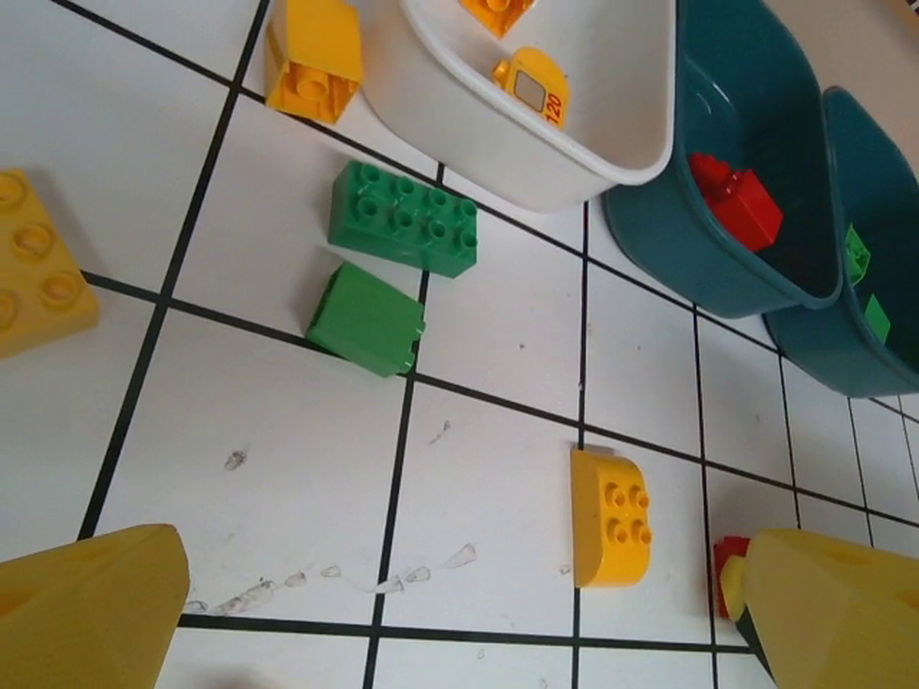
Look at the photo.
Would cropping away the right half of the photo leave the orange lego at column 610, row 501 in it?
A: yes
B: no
B
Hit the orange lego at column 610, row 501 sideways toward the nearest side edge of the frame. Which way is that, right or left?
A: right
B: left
A
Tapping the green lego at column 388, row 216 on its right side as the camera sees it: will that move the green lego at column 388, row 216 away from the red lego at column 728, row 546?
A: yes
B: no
A
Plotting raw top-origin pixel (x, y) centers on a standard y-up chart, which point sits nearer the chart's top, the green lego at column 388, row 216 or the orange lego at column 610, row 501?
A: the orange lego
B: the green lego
A
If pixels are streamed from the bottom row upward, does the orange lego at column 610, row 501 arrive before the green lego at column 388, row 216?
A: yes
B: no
A
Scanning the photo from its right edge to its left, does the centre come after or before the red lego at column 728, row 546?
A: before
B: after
B
